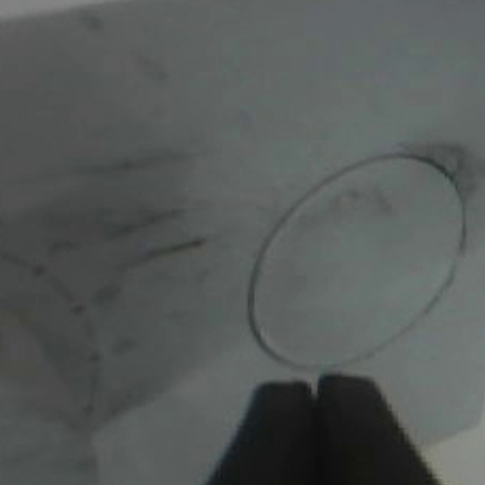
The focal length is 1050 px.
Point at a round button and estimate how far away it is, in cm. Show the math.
Pixel: (356, 265)
Opposite edges: (268, 351), (445, 174)
Apparent size = √((445 - 268)² + (351 - 174)²) = 250 px
True size ≈ 3.4 cm
Depth = focal length × true size / apparent size = 1050 × 3.4 / 250 = 14.3 cm
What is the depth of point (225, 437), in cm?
14.9
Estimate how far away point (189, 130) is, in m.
0.119
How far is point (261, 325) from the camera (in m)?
0.140
